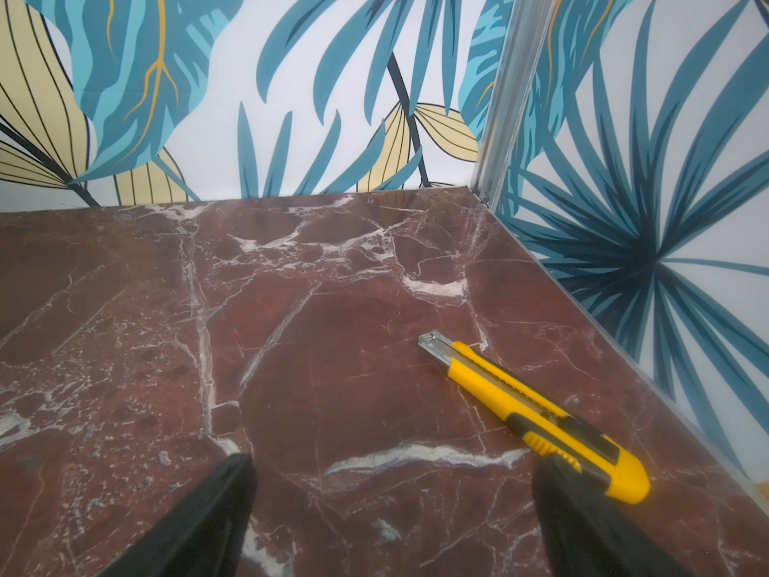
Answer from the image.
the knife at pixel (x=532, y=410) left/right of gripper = right
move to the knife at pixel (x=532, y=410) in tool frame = 0.092 m to the right, then 0.079 m down, then 0.096 m forward
